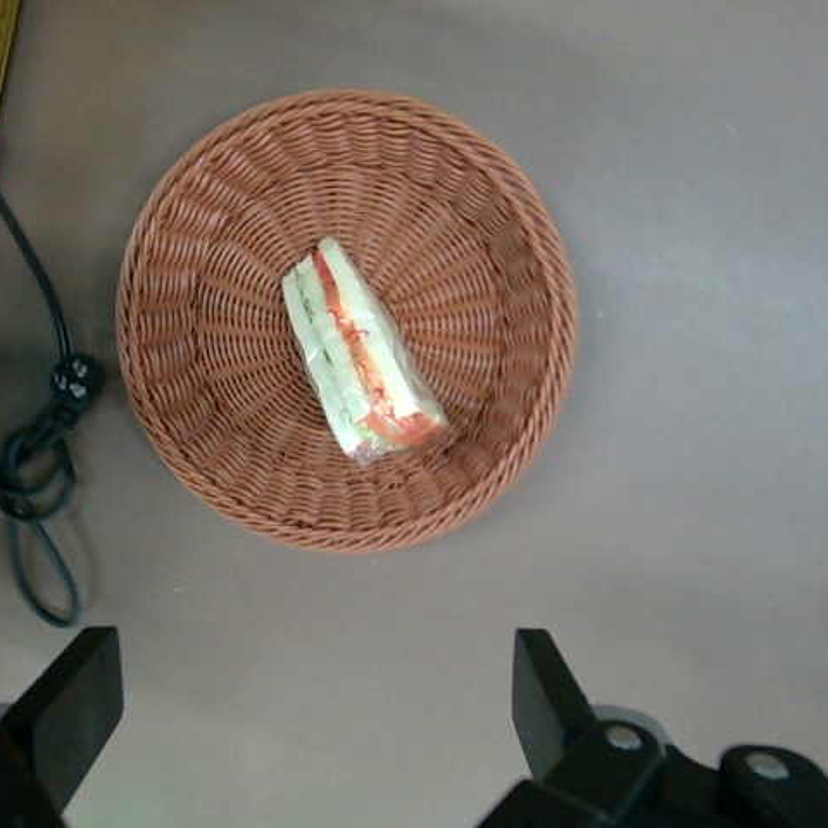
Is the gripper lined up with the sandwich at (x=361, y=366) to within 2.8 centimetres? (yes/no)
No
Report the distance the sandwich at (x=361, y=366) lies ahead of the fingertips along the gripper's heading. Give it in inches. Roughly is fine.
9 inches
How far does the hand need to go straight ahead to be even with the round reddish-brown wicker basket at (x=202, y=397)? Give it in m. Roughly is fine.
0.32 metres
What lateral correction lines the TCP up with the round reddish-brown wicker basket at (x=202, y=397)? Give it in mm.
107 millimetres left
